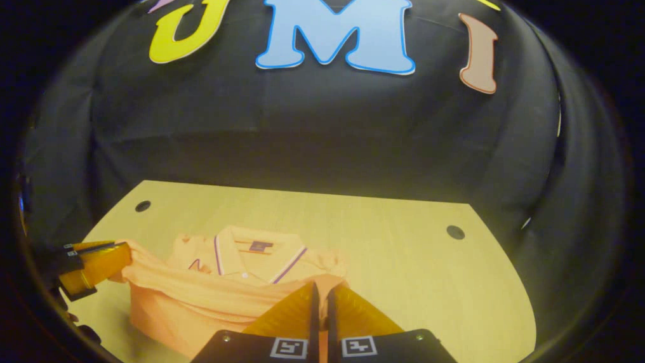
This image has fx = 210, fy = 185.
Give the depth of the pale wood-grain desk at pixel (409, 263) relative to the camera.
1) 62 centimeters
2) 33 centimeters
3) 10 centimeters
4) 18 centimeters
2) 33 centimeters
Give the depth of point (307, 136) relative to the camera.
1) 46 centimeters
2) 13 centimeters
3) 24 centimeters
1) 46 centimeters
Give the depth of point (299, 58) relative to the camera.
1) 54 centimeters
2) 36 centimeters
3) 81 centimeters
2) 36 centimeters
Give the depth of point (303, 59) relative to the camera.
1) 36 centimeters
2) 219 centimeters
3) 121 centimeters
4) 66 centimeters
1) 36 centimeters
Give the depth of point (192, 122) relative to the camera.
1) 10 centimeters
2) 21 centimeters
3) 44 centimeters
3) 44 centimeters
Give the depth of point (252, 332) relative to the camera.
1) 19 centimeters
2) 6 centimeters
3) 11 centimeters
2) 6 centimeters
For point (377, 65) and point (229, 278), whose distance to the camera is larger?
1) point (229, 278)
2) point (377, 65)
2) point (377, 65)
